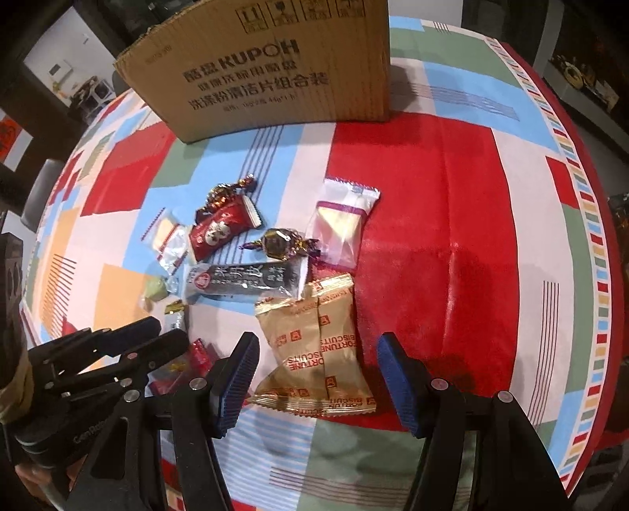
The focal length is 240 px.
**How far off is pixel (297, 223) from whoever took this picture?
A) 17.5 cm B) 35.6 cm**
A) 17.5 cm

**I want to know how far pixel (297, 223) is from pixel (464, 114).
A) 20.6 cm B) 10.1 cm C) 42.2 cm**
A) 20.6 cm

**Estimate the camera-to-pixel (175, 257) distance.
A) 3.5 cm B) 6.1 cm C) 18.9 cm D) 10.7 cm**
C) 18.9 cm

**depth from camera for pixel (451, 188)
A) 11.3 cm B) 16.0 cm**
B) 16.0 cm

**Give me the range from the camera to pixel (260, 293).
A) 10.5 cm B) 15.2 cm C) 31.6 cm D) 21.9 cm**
B) 15.2 cm

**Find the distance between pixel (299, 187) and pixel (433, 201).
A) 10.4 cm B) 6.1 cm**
A) 10.4 cm

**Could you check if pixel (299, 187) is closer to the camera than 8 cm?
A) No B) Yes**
A) No

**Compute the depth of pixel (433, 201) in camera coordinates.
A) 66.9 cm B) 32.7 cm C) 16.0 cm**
C) 16.0 cm

